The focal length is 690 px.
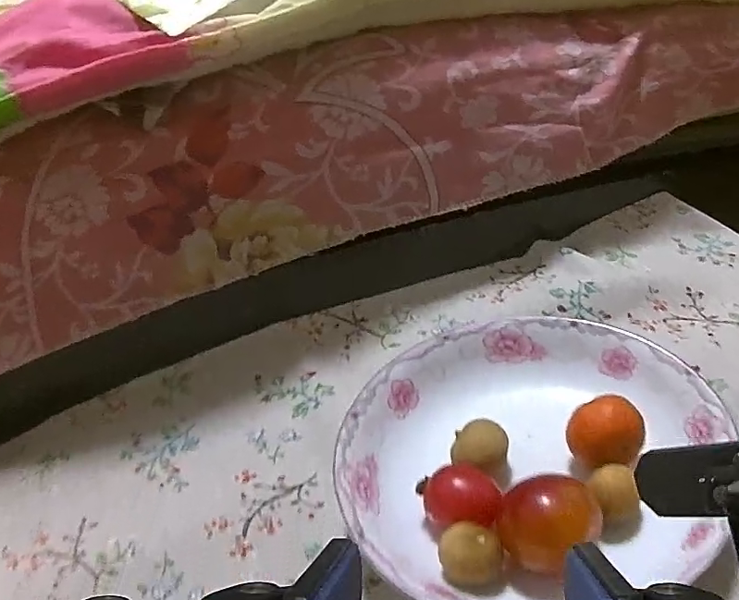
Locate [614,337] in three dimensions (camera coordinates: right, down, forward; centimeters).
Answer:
(12.5, 1.8, 33.9)

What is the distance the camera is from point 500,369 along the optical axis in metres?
0.355

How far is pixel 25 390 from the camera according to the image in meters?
0.377

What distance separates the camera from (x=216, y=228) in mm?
380

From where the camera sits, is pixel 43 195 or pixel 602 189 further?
pixel 602 189

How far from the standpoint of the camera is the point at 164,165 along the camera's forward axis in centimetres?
36.4

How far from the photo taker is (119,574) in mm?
294

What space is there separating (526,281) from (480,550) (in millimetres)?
218

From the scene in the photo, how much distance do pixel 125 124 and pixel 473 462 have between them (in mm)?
254

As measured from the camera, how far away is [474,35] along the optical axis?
0.409 m

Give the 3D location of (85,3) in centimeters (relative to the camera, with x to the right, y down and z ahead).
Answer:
(-16.6, -17.3, 35.0)

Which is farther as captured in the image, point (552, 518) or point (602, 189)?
point (602, 189)

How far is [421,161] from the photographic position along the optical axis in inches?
15.98

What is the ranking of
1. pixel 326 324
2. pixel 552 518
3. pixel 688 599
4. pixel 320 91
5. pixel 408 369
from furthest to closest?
pixel 326 324, pixel 320 91, pixel 408 369, pixel 552 518, pixel 688 599

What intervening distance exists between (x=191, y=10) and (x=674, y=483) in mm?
329

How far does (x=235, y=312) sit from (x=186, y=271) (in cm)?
4.5

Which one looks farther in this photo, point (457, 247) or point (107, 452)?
point (457, 247)

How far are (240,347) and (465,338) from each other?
13.8 cm

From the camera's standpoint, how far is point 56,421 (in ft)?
1.267

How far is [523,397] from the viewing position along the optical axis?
0.345 metres

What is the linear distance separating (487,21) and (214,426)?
29.7 centimetres

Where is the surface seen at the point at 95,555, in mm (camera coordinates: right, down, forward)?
(-138, 119, 305)

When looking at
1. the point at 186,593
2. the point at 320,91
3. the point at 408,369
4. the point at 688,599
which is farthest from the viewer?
the point at 320,91
